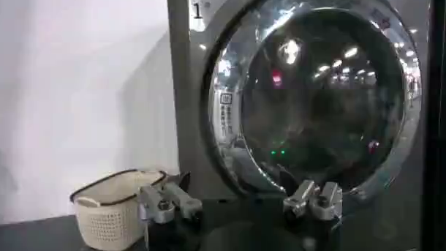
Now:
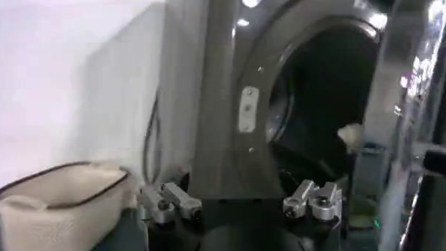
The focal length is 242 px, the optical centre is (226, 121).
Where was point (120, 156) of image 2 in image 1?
[160, 161]
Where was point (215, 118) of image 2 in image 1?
[188, 123]
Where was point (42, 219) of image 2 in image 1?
[99, 213]
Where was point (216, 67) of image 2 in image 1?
[181, 84]
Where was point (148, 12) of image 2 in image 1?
[164, 37]
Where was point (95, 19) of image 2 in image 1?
[124, 52]
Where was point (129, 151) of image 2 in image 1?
[166, 156]
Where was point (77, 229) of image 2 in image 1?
[125, 220]
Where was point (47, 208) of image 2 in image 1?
[101, 204]
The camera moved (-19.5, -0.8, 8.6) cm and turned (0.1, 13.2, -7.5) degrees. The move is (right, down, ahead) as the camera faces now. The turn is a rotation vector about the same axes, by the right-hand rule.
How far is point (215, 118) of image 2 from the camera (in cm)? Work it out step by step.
Match in image 1: (188, 123)
Lens distortion: small
Corrected for the turn = (188, 123) rotated by (-0.1, -13.2, 7.5) degrees = (128, 114)
Shift in x = 128 - 215 = -87 px
Pixels from centre = 128 - 226 = -98 px
Depth = (focal length × move right - pixels from centre × move ahead) / shift = (242 × (-19.5) - (-98) × 8.6) / (-87) = (-4719 - (-842.8)) / (-87) = -3876.2 / (-87) = 44.6 cm
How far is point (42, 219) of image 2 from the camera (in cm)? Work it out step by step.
Match in image 1: (99, 213)
Lens distortion: small
Corrected for the turn = (99, 213) rotated by (-0.1, -13.2, 7.5) degrees = (2, 205)
Shift in x = 2 - 42 = -40 px
Pixels from centre = 2 - 226 = -224 px
Depth = (focal length × move right - pixels from centre × move ahead) / shift = (242 × (-19.5) - (-224) × 8.6) / (-40) = (-4719 - (-1926.4)) / (-40) = -2792.6 / (-40) = 69.8 cm
